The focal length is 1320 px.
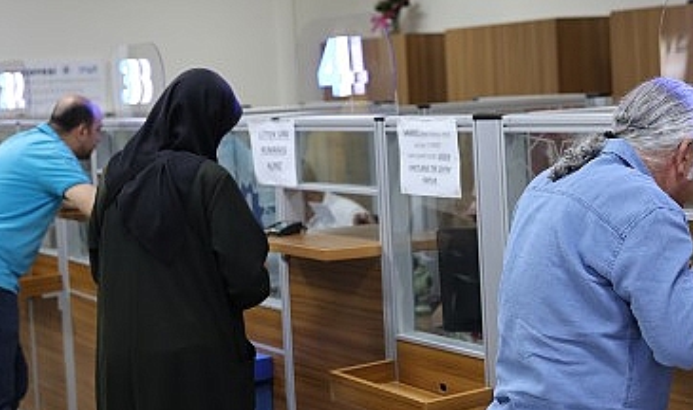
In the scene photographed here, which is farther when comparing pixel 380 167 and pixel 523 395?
pixel 380 167

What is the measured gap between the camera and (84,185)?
4.20m

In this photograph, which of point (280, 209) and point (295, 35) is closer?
point (280, 209)

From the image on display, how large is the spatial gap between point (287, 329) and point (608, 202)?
1.99 meters

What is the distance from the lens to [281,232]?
12.3 feet

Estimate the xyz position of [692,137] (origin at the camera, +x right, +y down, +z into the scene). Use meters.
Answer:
(0.55, -0.11, 2.10)

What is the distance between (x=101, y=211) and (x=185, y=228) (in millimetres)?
276

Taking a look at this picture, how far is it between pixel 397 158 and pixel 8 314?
5.59 feet

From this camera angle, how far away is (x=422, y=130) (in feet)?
10.5

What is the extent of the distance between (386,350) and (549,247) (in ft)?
4.85

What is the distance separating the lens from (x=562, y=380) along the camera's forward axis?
2056 mm

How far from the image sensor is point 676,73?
3.22 m

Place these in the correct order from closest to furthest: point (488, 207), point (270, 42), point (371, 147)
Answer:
point (488, 207), point (371, 147), point (270, 42)

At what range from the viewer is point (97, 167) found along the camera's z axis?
17.0 ft

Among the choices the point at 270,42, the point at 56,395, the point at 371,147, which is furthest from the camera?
the point at 270,42

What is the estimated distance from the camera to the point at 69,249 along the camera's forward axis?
5.44 metres

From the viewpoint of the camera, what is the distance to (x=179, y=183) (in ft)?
10.1

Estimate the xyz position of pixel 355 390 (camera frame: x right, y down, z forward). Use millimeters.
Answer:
(24, 458, 3287)

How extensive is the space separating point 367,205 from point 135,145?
1.20 metres

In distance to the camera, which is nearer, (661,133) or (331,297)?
(661,133)

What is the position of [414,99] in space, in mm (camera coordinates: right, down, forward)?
(431, -664, 8305)

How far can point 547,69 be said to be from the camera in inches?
275

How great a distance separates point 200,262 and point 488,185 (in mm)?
694
